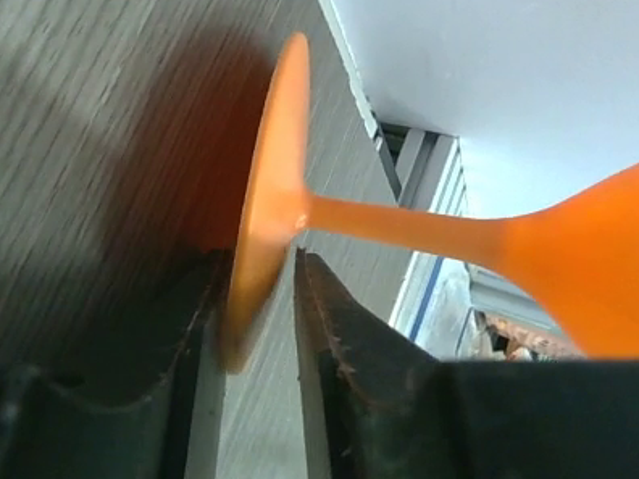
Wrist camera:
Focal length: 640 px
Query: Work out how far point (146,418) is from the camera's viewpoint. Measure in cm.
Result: 6 centimeters
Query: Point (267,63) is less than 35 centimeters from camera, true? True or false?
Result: True
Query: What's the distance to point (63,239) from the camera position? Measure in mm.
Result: 102 millimeters
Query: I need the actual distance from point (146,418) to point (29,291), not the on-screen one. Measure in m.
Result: 0.05 meters
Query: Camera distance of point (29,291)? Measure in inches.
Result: 4 inches
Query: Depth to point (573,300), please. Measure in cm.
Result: 13 centimeters
